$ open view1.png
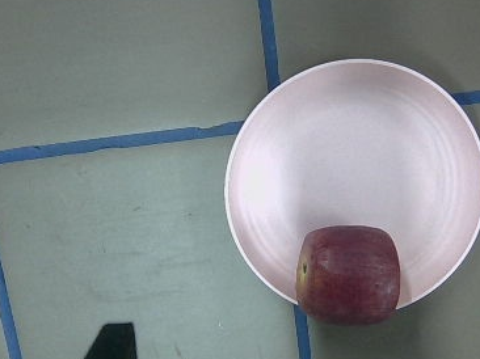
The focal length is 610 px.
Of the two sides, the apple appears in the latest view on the right.
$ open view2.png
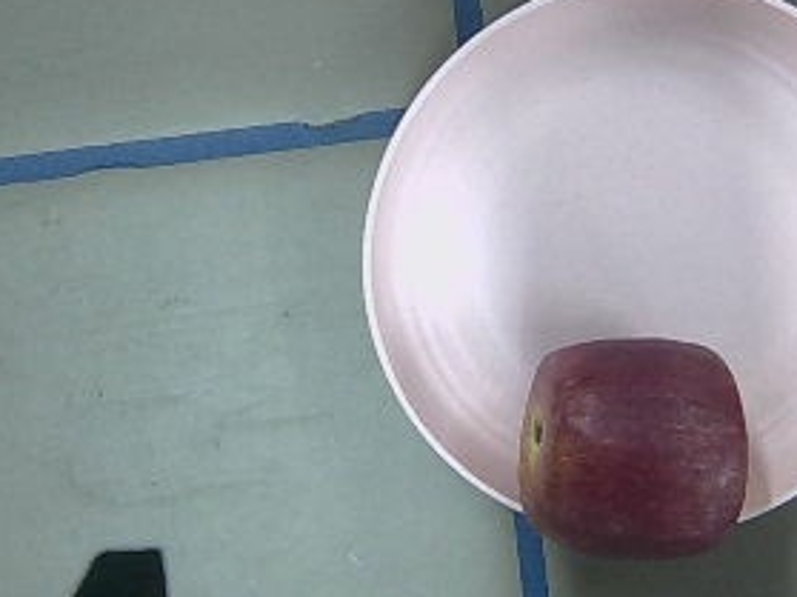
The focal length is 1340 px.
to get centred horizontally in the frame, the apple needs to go left.
